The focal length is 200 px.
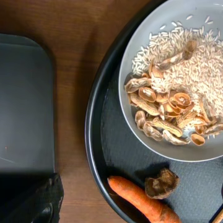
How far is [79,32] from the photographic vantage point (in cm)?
21.1

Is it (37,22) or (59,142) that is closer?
(37,22)

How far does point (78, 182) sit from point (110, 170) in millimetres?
43

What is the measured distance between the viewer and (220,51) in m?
0.201

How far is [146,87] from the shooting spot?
0.210 m

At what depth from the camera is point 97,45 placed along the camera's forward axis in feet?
0.701

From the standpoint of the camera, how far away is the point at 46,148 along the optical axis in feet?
0.804

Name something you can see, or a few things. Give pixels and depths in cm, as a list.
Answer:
- carrot (144, 201): 24.2 cm

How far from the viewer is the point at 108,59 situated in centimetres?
19.6

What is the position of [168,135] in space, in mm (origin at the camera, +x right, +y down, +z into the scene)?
(69, 30, 236)

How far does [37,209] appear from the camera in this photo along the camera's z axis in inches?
3.11

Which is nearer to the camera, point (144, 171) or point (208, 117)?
point (208, 117)

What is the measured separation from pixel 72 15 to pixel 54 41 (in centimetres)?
3.1

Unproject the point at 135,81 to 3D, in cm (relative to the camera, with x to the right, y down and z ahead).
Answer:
(2.6, -3.1, 21.0)

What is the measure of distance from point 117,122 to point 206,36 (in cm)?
13.5

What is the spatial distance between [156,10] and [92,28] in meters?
0.067

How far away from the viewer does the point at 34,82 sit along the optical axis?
0.736ft
